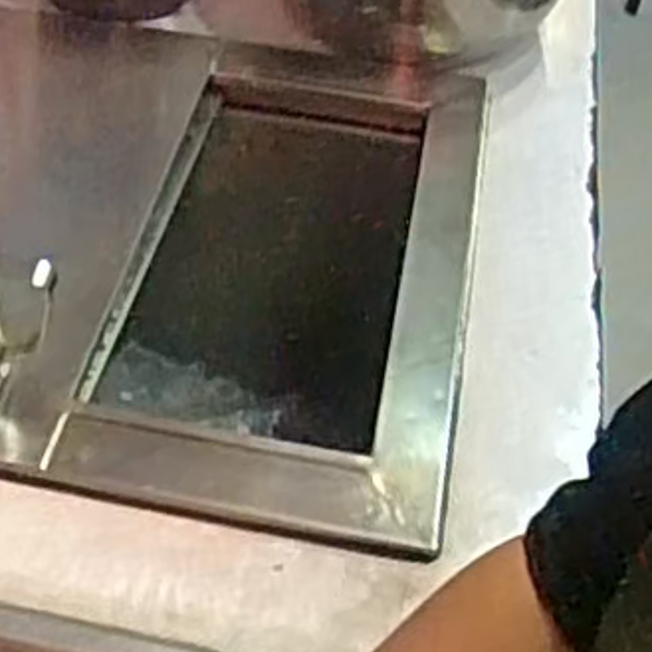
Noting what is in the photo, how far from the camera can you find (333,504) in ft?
2.046

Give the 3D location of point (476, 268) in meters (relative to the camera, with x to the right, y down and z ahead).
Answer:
(0.095, -0.037, 0.757)

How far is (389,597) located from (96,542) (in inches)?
5.93

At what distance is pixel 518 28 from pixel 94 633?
23.37 inches

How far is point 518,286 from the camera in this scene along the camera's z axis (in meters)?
0.757

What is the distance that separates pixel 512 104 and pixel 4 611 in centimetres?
54.6

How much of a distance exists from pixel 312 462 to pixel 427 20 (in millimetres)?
413

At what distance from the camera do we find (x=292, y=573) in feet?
1.984

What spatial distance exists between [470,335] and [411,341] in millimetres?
37

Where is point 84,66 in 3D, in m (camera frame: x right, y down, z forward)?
(-0.183, -0.196, 0.873)

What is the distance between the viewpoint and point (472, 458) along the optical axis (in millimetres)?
656

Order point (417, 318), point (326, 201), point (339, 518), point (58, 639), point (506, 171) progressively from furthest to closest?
point (326, 201), point (506, 171), point (417, 318), point (339, 518), point (58, 639)

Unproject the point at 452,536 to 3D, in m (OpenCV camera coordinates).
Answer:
(0.065, 0.108, 0.624)

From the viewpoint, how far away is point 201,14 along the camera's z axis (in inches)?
37.74

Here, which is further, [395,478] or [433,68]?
[433,68]

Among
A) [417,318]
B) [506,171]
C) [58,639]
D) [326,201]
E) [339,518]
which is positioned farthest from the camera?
[326,201]

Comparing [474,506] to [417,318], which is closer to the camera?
[474,506]

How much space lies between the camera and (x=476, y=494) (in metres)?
0.639

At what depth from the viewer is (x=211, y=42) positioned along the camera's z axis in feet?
2.949

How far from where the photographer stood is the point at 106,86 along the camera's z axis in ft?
2.850

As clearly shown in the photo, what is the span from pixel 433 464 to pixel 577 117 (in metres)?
0.379

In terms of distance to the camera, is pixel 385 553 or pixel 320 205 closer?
pixel 385 553

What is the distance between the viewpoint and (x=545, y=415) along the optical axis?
2.239ft
